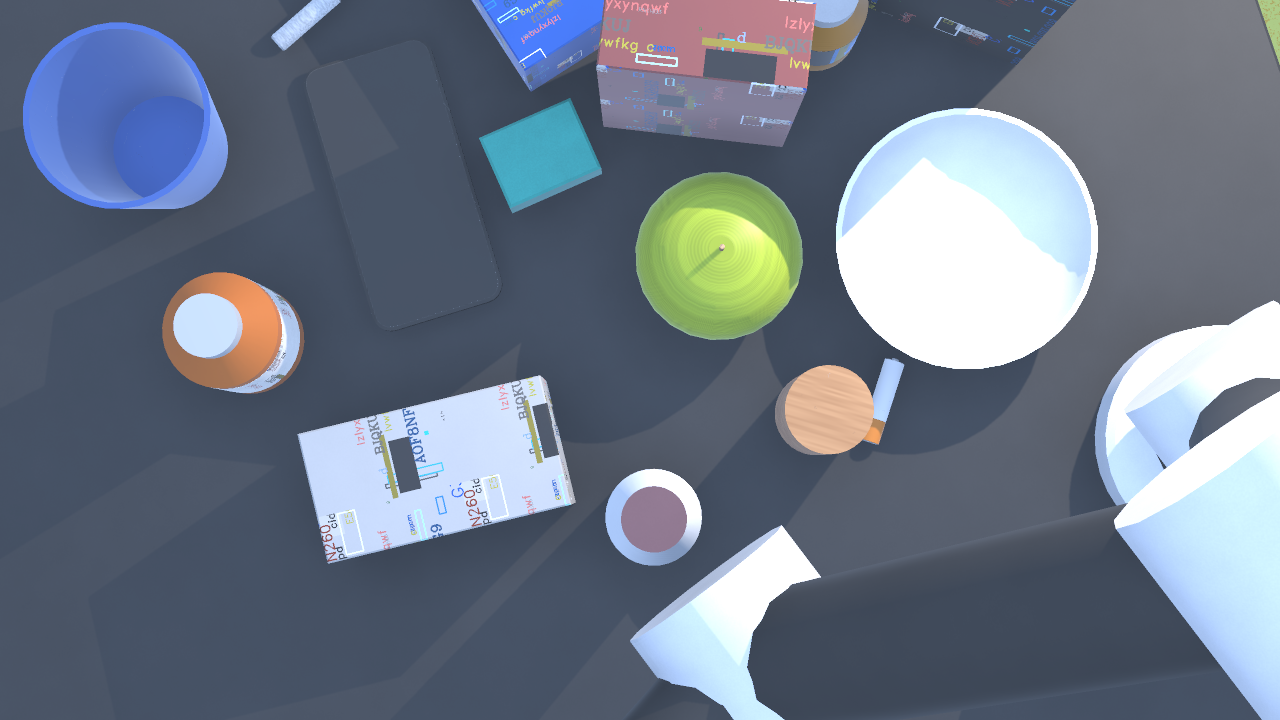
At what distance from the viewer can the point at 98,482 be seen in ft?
3.760

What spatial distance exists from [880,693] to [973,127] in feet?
1.103

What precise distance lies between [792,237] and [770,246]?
0.059ft

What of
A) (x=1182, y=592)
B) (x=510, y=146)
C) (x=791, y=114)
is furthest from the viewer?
(x=510, y=146)

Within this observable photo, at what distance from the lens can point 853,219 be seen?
3.694 feet

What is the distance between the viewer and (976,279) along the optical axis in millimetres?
1146

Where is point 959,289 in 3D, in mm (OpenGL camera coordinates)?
(166, 37, -1146)

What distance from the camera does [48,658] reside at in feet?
3.745

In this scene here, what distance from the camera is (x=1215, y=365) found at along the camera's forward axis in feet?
3.276

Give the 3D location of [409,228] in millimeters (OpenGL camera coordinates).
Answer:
(-119, 68, -1144)

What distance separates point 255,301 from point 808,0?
0.994 feet

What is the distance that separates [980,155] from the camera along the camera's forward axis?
1139mm

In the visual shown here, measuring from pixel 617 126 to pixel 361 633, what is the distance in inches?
11.58

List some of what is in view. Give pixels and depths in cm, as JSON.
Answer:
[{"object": "bowl", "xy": [966, 238], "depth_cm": 114.7}]

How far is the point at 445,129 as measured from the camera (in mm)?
1146

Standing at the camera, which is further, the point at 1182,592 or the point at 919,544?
the point at 919,544

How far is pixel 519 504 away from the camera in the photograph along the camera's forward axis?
1.071 meters

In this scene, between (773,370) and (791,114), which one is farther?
(773,370)
